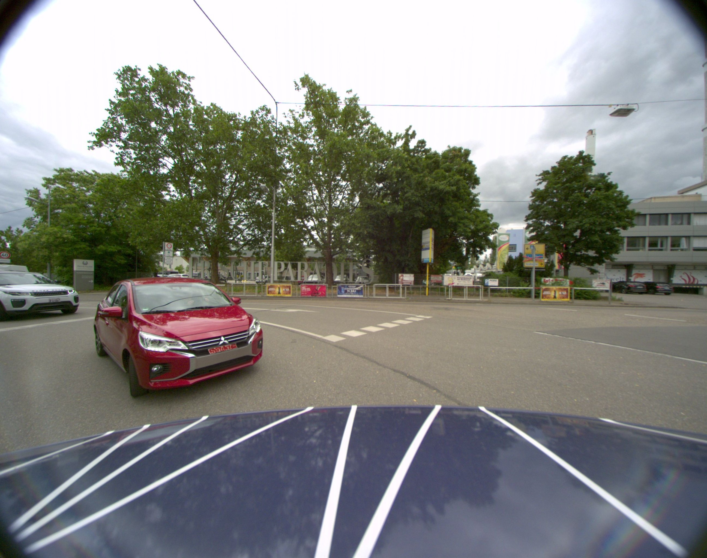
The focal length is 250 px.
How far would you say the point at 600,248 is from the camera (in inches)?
842

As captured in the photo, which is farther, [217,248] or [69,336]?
[217,248]

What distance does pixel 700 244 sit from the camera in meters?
33.5

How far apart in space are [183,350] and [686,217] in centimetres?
5753

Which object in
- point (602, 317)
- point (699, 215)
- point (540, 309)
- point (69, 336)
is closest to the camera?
point (69, 336)

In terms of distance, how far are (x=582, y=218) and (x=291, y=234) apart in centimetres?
2182

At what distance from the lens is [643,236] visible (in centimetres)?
3472

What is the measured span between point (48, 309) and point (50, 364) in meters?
5.97

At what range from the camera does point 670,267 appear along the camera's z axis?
35946 millimetres

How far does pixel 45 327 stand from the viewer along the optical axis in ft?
25.0

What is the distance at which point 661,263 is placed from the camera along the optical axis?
36245 millimetres

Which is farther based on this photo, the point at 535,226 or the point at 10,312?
the point at 535,226

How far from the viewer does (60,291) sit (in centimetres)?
888

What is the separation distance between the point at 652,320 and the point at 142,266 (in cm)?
4703

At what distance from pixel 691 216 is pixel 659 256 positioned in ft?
21.3

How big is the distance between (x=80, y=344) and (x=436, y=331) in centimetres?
893

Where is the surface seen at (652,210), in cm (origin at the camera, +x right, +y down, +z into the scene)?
(4092, -981, 3419)

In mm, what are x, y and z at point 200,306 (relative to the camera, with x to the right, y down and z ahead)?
(-3137, 496, 5027)

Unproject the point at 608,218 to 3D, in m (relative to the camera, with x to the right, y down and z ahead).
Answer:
(18.62, -4.68, 18.22)

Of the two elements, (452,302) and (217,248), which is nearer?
(452,302)

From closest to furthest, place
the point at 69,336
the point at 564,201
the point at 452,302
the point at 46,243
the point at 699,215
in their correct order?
the point at 69,336 → the point at 452,302 → the point at 564,201 → the point at 46,243 → the point at 699,215

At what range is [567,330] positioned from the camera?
7.51 metres

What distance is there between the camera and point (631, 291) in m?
32.3
